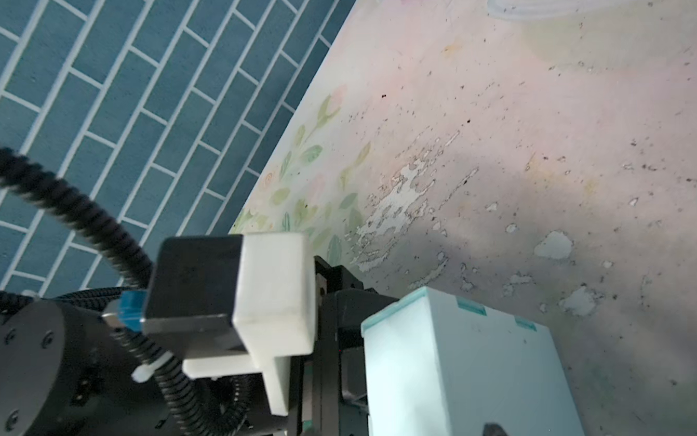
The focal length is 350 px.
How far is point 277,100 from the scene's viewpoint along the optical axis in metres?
0.65

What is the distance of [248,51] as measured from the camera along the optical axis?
1.983ft

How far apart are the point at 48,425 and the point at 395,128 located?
32.4 centimetres

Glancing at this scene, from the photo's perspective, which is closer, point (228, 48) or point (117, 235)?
point (117, 235)

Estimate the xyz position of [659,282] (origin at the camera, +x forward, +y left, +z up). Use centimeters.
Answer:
(15.4, -15.5, -3.0)

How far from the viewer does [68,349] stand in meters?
0.15

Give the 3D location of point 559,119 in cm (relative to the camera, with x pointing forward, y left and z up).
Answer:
(23.0, -14.7, 6.3)

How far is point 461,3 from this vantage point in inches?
14.60

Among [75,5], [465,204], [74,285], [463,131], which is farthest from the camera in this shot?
[74,285]

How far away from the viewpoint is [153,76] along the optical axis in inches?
22.13

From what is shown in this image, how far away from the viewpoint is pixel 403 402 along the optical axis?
0.12 metres

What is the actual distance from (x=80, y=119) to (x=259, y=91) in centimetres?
24.4

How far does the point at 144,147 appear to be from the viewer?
1.920ft

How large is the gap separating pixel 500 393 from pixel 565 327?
0.262 ft

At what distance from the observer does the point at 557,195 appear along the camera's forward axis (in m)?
0.21

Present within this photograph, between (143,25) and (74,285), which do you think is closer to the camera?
(143,25)

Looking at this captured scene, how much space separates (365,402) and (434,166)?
0.21m

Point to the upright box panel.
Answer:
(456, 375)
